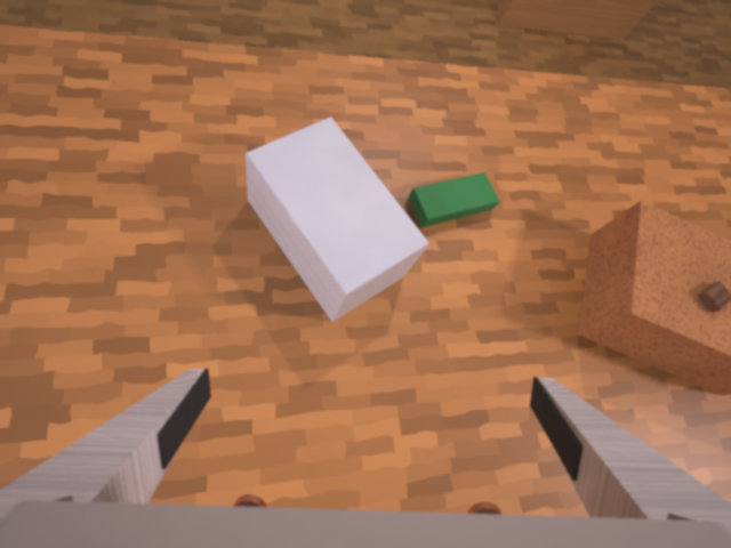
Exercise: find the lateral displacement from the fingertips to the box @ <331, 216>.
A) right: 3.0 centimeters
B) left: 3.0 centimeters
B
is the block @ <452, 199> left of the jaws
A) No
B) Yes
A
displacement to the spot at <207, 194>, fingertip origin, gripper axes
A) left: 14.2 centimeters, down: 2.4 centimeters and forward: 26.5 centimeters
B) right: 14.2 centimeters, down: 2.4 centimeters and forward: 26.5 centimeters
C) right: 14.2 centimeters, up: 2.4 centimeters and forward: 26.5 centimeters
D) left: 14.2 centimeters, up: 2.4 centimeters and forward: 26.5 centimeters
D
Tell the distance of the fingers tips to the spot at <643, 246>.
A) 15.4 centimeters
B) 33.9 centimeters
B
